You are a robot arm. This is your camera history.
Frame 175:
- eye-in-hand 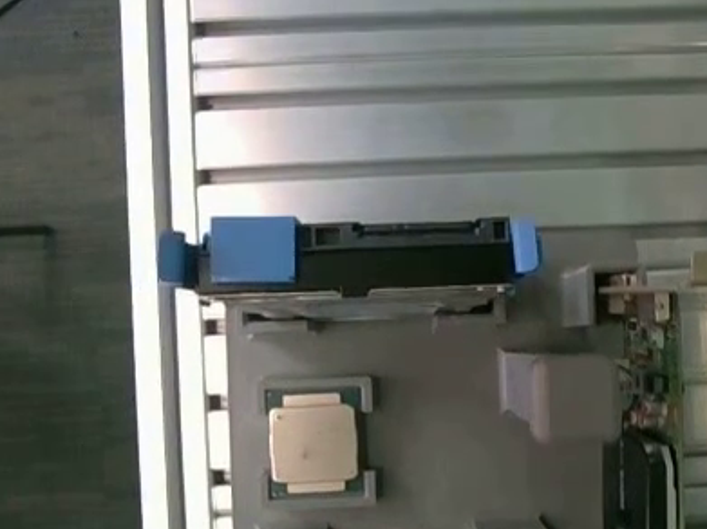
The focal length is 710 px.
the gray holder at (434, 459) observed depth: 35.9 cm
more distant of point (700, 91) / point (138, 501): point (138, 501)
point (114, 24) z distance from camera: 131.8 cm
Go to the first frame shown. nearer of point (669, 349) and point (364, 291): point (364, 291)
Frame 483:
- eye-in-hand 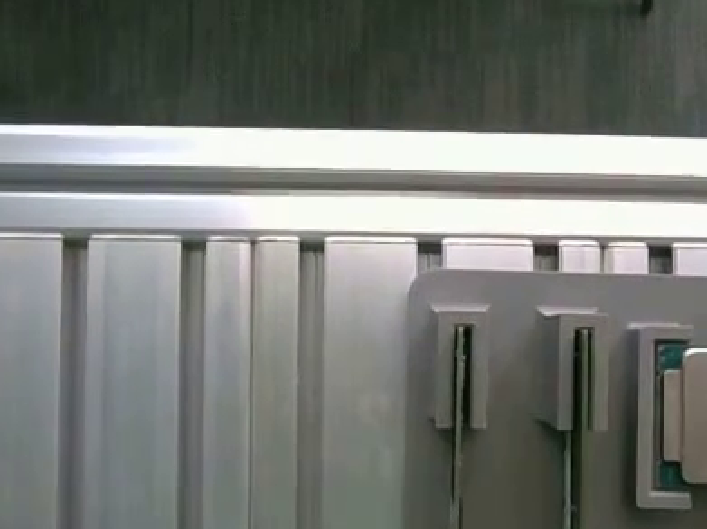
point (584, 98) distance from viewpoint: 109.8 cm
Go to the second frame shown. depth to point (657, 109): 109.0 cm
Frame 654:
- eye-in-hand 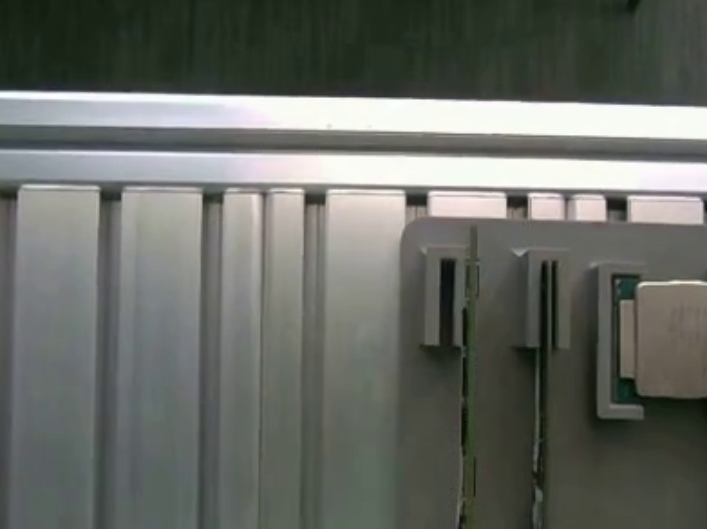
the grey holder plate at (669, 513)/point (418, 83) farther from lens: point (418, 83)
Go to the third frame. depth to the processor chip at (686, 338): 24.7 cm
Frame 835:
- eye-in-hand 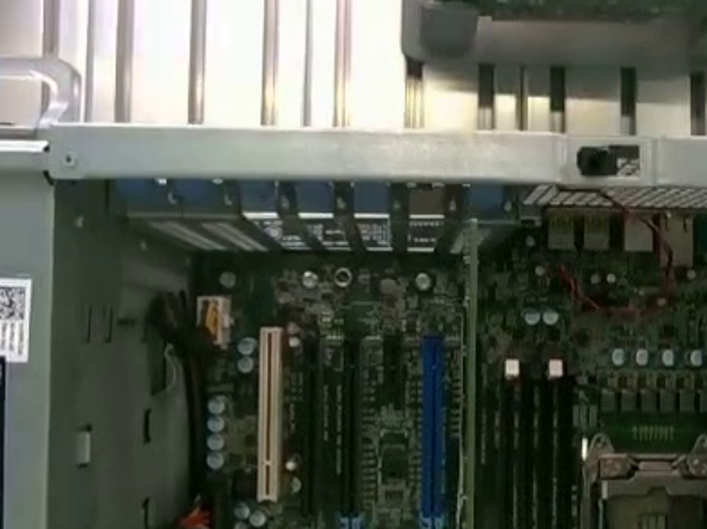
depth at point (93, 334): 26.3 cm
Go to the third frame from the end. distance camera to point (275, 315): 24.5 cm
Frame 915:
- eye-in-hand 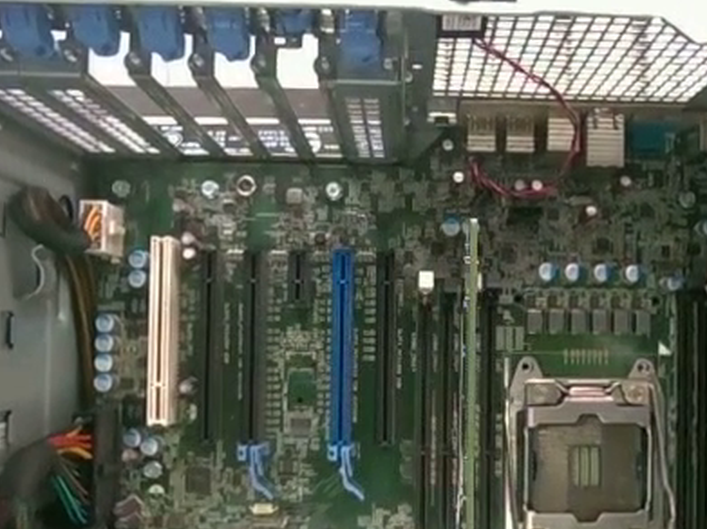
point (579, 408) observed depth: 32.0 cm
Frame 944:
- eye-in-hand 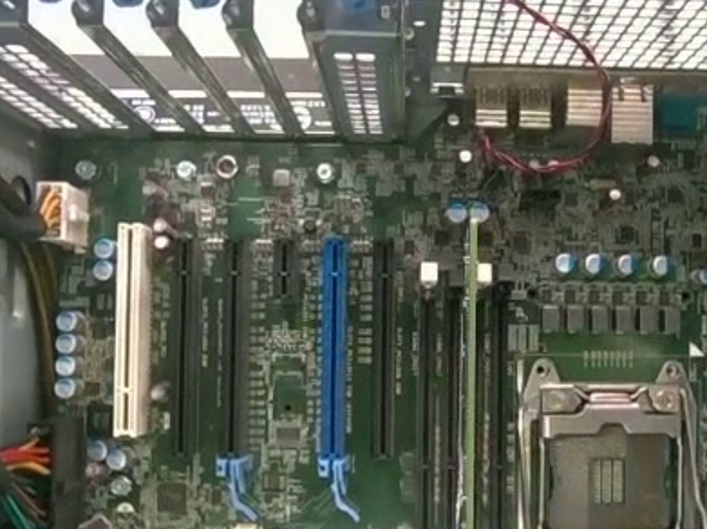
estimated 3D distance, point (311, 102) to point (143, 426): 14.7 cm
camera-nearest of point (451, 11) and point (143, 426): point (451, 11)
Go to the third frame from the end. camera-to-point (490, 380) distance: 36.1 cm
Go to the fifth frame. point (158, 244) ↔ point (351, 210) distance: 9.0 cm
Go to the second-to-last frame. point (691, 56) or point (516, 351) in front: point (691, 56)
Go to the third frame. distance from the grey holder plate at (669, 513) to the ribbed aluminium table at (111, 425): 21.7 cm
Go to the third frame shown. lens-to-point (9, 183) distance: 29.4 cm
